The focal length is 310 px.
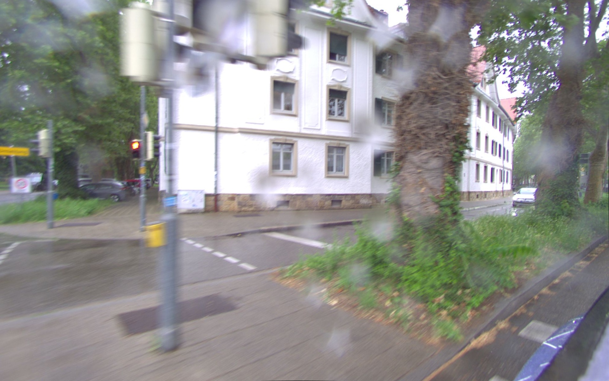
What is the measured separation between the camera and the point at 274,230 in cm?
1091

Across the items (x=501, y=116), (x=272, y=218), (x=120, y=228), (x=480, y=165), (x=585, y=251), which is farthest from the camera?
(x=501, y=116)

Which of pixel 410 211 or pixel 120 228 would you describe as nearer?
pixel 410 211

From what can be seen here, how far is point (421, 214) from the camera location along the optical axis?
464 centimetres

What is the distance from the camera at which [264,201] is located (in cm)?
1542

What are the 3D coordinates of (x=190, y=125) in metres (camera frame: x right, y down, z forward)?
(-4.98, -2.68, 14.25)

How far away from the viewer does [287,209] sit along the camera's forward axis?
15.9m

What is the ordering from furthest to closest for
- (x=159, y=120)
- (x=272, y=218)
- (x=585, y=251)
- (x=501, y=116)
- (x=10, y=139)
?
1. (x=501, y=116)
2. (x=159, y=120)
3. (x=10, y=139)
4. (x=272, y=218)
5. (x=585, y=251)

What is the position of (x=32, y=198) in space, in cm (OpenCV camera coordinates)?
(-1333, 54, 1567)

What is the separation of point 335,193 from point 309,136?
10.6ft

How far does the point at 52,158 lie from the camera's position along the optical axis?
10.7 m

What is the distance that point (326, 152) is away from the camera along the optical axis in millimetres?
16825

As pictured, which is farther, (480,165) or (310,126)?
(480,165)

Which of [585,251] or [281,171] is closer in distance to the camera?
[585,251]

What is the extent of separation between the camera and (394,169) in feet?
17.1

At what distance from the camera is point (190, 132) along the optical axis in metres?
14.3

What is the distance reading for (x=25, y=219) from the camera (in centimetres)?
1225

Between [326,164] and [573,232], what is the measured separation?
10.7 metres

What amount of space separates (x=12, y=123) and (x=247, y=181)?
11644 millimetres

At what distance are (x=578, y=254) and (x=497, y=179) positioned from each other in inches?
1354

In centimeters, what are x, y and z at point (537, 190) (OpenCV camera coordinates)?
(806, 14, 1072)

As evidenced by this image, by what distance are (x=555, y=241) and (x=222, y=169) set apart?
12.5 meters

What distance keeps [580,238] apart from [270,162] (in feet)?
38.5
